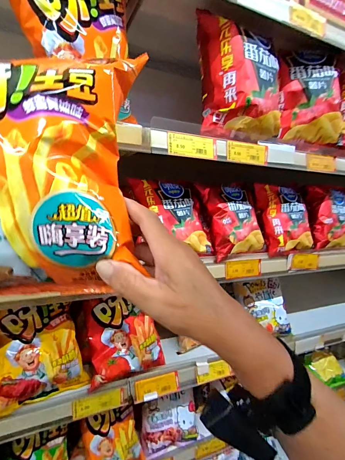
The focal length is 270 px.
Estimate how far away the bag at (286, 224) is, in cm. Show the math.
Edges: (271, 185), (285, 255)
Physical span ≈ 18.1 cm
Span in the image = √((285 − 271)² + (255 − 185)²) = 71 px
Depth = focal length × physical span ÷ span in the image = 270 × 18.1 ÷ 71 = 68.8 cm
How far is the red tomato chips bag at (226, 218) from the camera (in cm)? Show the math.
Edges: (197, 184), (219, 262)
Physical span ≈ 18.9 cm
Span in the image = √((219 − 197)² + (262 − 184)²) = 81 px
Depth = focal length × physical span ÷ span in the image = 270 × 18.9 ÷ 81 = 63.0 cm
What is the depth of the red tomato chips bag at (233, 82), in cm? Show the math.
Edges: (220, 16), (227, 136)
Physical span ≈ 23.1 cm
Span in the image = √((227 − 220)² + (136 − 16)²) = 120 px
Depth = focal length × physical span ÷ span in the image = 270 × 23.1 ÷ 120 = 52.0 cm
